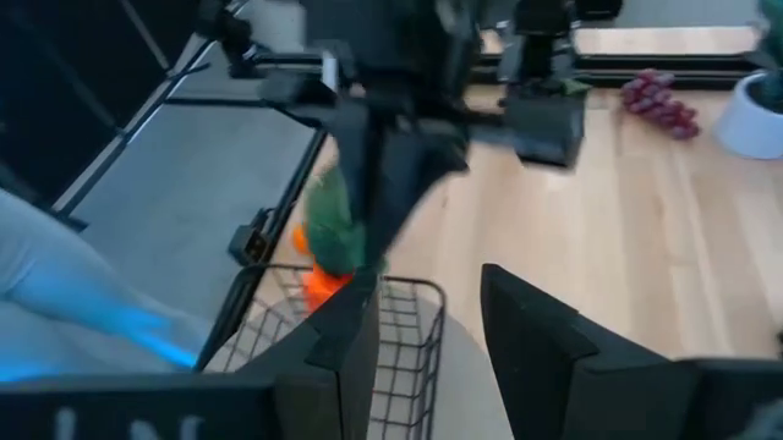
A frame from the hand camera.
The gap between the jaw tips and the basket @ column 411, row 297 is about 16.2 in.
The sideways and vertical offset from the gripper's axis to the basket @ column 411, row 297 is 0.6 in to the right and 8.6 in down.
